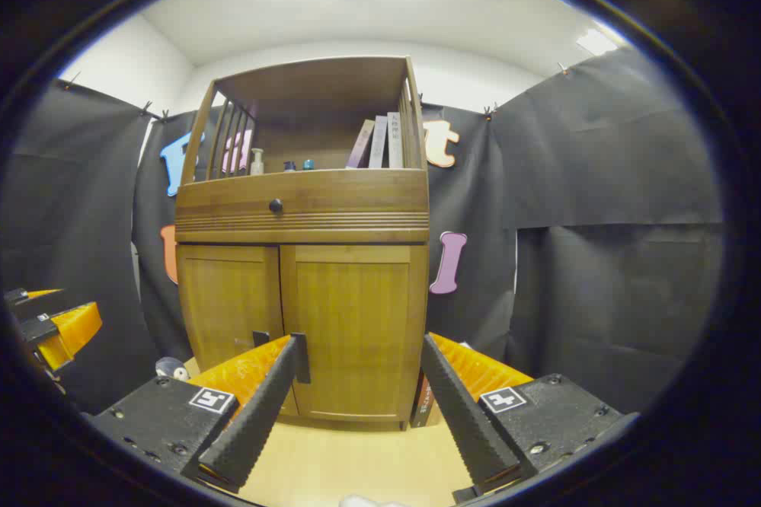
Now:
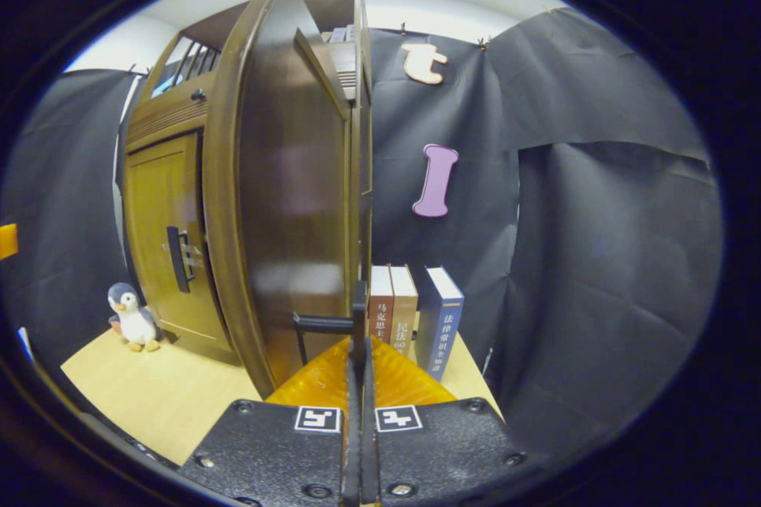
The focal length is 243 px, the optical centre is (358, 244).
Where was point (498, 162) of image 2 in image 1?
[499, 239]
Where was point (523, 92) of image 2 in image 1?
[525, 174]
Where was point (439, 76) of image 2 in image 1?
[452, 158]
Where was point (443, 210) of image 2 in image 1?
[453, 287]
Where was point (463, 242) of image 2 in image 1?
[469, 310]
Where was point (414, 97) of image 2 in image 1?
[432, 182]
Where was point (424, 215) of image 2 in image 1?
[438, 292]
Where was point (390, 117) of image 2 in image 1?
hidden
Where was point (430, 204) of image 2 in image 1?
[443, 283]
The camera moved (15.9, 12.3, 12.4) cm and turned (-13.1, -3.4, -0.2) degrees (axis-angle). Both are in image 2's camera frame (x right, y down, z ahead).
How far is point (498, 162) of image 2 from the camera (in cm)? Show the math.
In image 1: (499, 239)
Lens distortion: too large to triangulate
Estimated depth: about 83.4 cm
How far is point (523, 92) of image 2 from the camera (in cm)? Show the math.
In image 1: (525, 174)
Lens distortion: too large to triangulate
Estimated depth: about 56.8 cm
